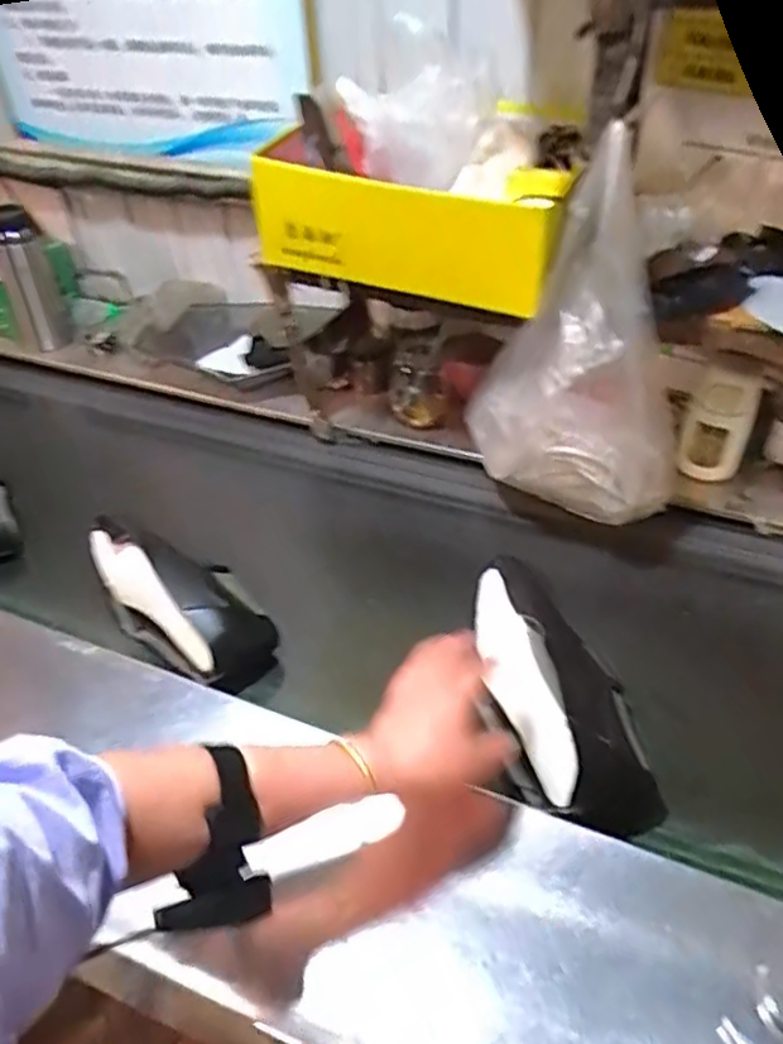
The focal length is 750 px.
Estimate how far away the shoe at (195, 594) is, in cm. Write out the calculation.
Edge pixels: (91, 559), (279, 645)
Physical size across the view ≈ 22.8 cm
Apparent size = sqrt((279 - 91)^2 + (645 - 559)^2) = 207 px
Depth = focal length * physical size / apparent size = 750 * 22.8 / 207 = 82.6 cm
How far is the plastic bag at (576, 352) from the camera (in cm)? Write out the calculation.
Edge pixels: (609, 122), (665, 507)
Physical size across the view ≈ 41.4 cm
Apparent size = sqrt((665 - 609)^2 + (507 - 122)^2) = 389 px
Depth = focal length * physical size / apparent size = 750 * 41.4 / 389 = 79.8 cm
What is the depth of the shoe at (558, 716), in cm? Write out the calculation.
Edge pixels: (505, 557), (608, 835)
Physical size across the view ≈ 27.4 cm
Apparent size = sqrt((608 - 505)^2 + (835 - 557)^2) = 296 px
Depth = focal length * physical size / apparent size = 750 * 27.4 / 296 = 69.4 cm
